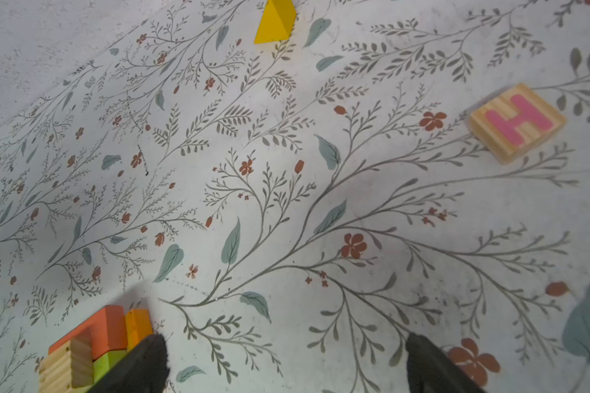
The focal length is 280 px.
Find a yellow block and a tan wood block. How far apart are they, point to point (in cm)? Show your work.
Yellow block: pixel (277, 21), depth: about 24.8 cm
Tan wood block: pixel (514, 118), depth: about 14.5 cm
Offset in the image plane: about 16.7 cm
Depth offset = 24.8 - 14.5 = 10.3 cm
Straight-line distance = sqrt(offset in the image plane^2 + depth offset^2) = sqrt(16.7^2 + 10.3^2) = 19.6 cm
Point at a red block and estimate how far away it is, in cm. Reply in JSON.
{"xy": [103, 326], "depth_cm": 19.4}
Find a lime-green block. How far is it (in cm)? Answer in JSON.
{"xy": [108, 356], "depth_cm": 18.4}
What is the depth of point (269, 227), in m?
0.200
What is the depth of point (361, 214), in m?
0.176
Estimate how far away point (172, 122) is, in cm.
29.0
